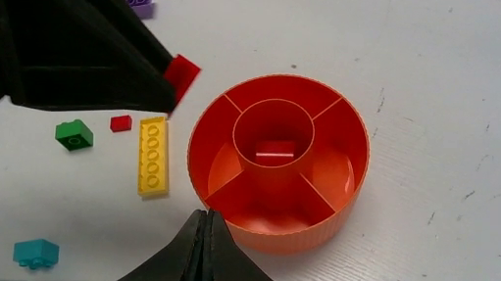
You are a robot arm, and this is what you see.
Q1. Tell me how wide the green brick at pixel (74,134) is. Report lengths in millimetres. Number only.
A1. 40

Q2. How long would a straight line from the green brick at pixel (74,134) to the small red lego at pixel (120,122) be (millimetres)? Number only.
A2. 55

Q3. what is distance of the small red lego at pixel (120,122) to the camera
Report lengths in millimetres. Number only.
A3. 463

